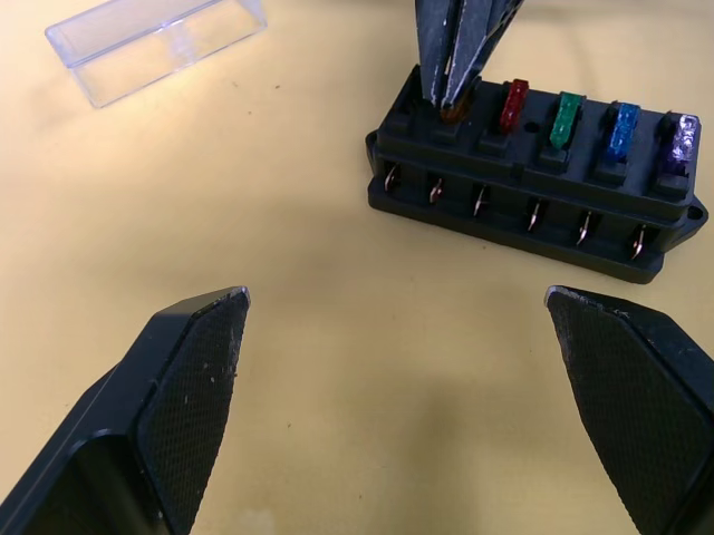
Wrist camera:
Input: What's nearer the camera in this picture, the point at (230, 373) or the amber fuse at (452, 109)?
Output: The point at (230, 373) is the nearer one.
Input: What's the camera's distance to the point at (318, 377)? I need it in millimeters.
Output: That's 126 millimeters.
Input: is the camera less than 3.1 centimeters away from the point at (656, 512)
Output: No.
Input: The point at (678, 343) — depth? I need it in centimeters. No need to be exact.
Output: Maybe 7 centimeters.
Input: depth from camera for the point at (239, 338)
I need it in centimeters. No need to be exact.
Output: It's 9 centimeters away.
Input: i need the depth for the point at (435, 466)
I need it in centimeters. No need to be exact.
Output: Close to 11 centimeters.
